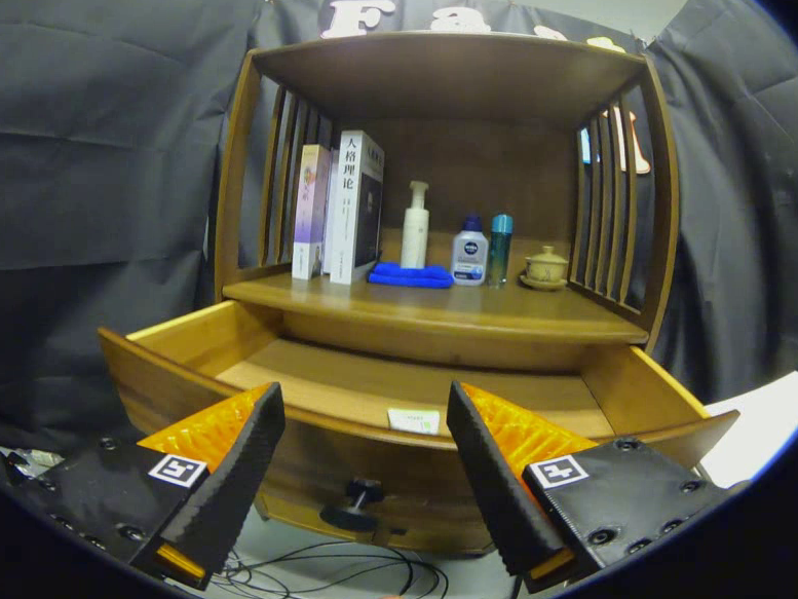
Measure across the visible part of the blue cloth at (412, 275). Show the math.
Physical span: about 12.9 cm
Edge pixels: (371, 273), (452, 277)
Apparent span = sqrt((452 - 371)^2 + (277 - 273)^2) = 81 px
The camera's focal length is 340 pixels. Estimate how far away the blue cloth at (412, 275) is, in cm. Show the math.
Depth = focal length * physical span / apparent span = 340 * 12.9 / 81 = 54.1 cm
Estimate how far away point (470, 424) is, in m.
0.106
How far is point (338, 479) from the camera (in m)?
0.180
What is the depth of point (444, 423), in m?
0.307
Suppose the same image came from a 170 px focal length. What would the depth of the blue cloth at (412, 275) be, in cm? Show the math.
Depth = focal length * physical span / apparent span = 170 * 12.9 / 81 = 27.1 cm
